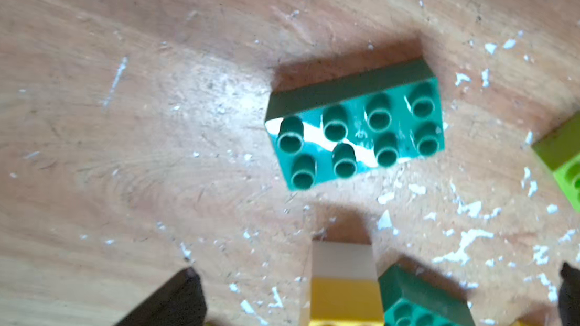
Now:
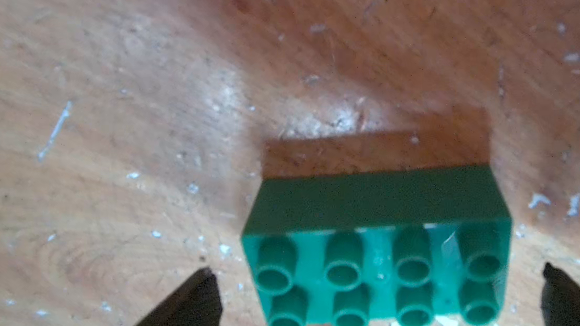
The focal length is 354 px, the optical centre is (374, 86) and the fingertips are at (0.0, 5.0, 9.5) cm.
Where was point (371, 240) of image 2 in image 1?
[351, 109]
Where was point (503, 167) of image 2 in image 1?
[432, 57]
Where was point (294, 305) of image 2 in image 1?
[306, 163]
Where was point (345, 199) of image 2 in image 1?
[330, 89]
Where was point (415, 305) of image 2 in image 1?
[386, 147]
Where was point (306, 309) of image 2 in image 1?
[314, 168]
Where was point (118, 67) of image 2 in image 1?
[159, 25]
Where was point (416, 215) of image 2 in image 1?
[377, 86]
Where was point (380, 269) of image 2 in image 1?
[359, 129]
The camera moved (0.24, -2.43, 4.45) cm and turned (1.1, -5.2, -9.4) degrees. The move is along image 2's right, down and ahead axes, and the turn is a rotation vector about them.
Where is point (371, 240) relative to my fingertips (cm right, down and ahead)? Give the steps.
Same point in image 1: (351, 109)
Lens distortion: small
Corrected for the turn = (351, 109) rotated by (-1.1, 5.2, 9.4) degrees = (379, 114)
Shift in y = 114 - 240 = -126 px
Pixels from centre = 114 - 86 = 28 px
Depth = (focal length × move down - pixels from centre × move ahead) / shift = (354 × (-2.43) - 28 × 4.45) / (-126) = (-860.22 - 124.6) / (-126) = -984.82 / (-126) = 7.8 cm
Right of the camera ≈ -0.1 cm
Down from the camera ≈ 3.2 cm
From the fingertips = (right, down, depth) - fingertips = (-0.1, 3.2, 7.8) - (0.0, 5.0, 9.5) = (-0.1, -1.8, -1.7) cm
Between the fingers? no
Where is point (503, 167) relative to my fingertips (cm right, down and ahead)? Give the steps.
Same point in image 1: (432, 57)
Lens distortion: small, but non-square pixels can throw off triangulation
Estimated depth ≈ 9.9 cm
Right of the camera ≈ 3.6 cm
Down from the camera ≈ 2.1 cm
From the fingertips = (right, down, depth) - fingertips = (3.6, 2.1, 9.9) - (0.0, 5.0, 9.5) = (3.6, -2.9, 0.4) cm
Between the fingers? no
